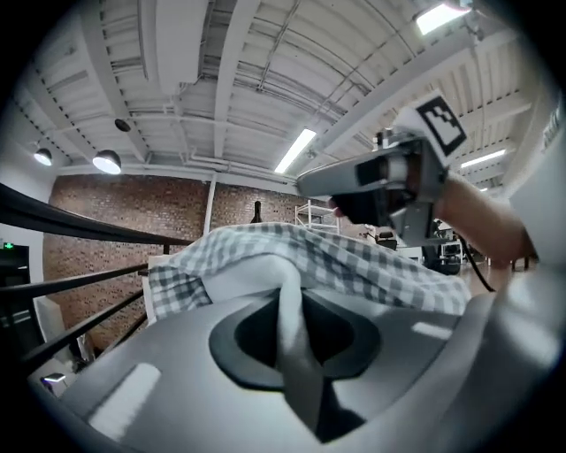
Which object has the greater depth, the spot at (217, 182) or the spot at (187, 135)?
I'd go with the spot at (217, 182).
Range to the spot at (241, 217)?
About 2.92 metres.
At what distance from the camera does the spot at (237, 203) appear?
I'd estimate 2.93 metres.
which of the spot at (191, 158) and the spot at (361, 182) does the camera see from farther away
That would be the spot at (191, 158).
